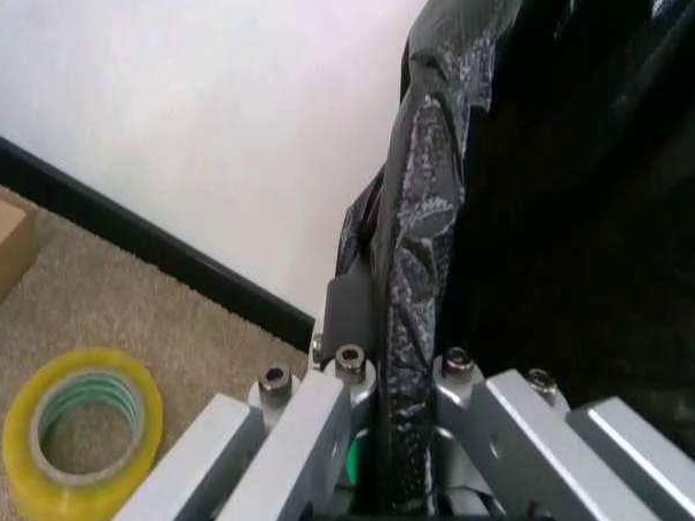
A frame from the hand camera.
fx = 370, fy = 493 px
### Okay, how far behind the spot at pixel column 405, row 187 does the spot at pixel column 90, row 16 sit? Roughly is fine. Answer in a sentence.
The spot at pixel column 90, row 16 is farther by 26 cm.

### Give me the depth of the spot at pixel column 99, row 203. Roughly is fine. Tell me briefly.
46 cm or so.

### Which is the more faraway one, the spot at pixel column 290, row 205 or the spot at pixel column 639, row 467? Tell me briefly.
The spot at pixel column 290, row 205 lies farther out.

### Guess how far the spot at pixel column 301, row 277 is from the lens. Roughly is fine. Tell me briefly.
50 cm from the camera.

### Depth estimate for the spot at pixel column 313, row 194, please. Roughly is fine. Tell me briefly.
Around 43 cm.

